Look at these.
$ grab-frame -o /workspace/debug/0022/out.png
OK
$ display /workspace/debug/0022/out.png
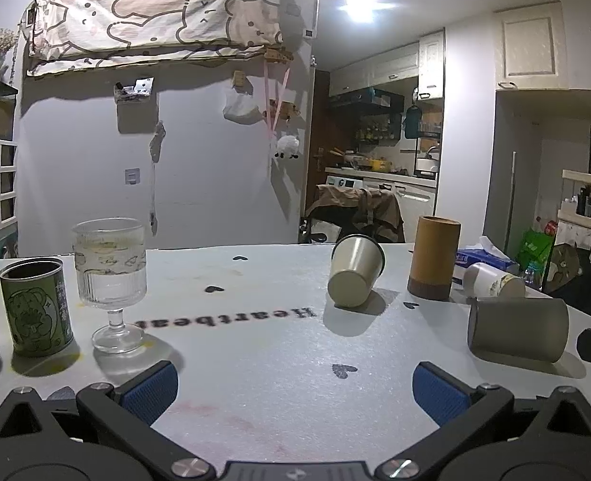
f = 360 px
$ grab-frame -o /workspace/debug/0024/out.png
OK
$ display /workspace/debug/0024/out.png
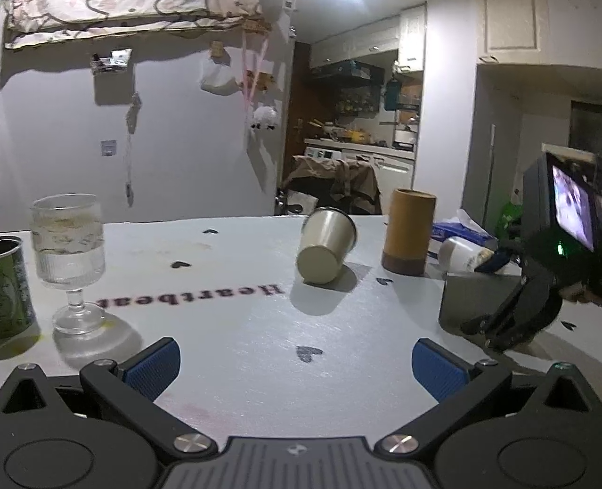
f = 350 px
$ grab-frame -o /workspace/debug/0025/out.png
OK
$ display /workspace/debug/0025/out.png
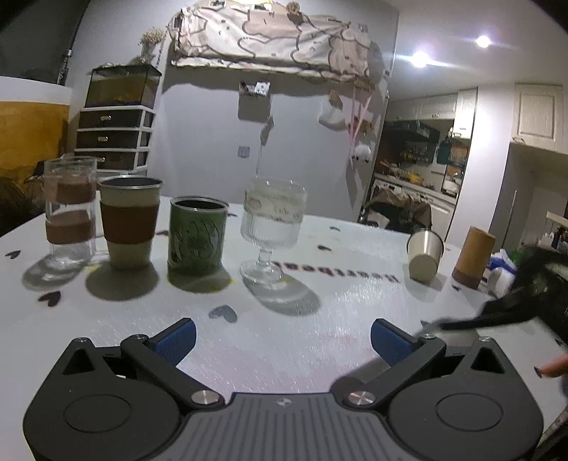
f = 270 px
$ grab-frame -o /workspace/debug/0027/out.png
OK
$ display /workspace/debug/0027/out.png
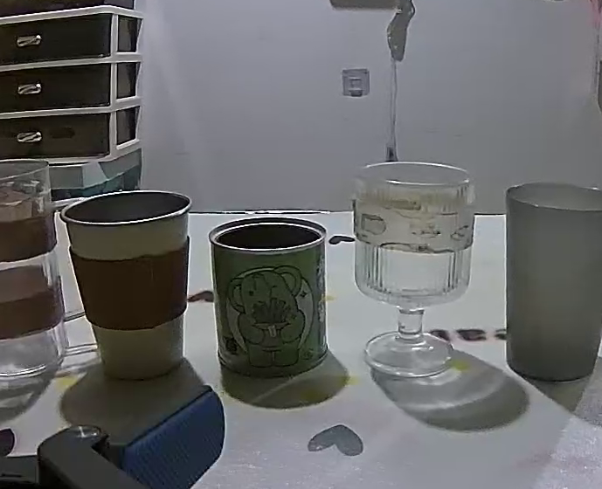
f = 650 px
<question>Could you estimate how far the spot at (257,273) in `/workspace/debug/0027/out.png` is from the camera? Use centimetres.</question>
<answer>37.7 centimetres.</answer>
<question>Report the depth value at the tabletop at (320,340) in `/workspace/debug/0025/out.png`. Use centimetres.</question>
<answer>24.1 centimetres.</answer>
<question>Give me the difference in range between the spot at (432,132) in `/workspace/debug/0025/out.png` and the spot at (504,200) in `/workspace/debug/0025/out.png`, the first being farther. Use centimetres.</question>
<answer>111.4 centimetres.</answer>
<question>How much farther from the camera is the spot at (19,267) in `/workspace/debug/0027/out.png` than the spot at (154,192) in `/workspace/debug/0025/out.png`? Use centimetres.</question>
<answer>11.3 centimetres.</answer>
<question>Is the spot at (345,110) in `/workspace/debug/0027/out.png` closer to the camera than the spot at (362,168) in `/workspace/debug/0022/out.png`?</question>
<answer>Yes.</answer>
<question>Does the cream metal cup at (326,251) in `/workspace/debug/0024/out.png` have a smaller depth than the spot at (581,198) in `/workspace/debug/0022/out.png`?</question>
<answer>Yes.</answer>
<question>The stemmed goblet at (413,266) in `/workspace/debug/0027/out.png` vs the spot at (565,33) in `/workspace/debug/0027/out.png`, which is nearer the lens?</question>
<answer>The stemmed goblet at (413,266) in `/workspace/debug/0027/out.png`.</answer>
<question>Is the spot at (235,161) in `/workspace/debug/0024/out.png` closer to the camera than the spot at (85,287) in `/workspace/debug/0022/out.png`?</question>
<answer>No.</answer>
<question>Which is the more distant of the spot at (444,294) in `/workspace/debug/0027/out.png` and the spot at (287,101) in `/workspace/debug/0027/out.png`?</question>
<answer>The spot at (287,101) in `/workspace/debug/0027/out.png`.</answer>
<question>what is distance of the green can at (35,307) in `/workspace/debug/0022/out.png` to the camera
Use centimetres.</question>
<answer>26.2 centimetres.</answer>
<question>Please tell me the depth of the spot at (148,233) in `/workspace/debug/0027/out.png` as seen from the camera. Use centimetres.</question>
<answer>36.5 centimetres.</answer>
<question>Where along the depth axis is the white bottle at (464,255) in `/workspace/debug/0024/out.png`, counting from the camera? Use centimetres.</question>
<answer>45.6 centimetres.</answer>
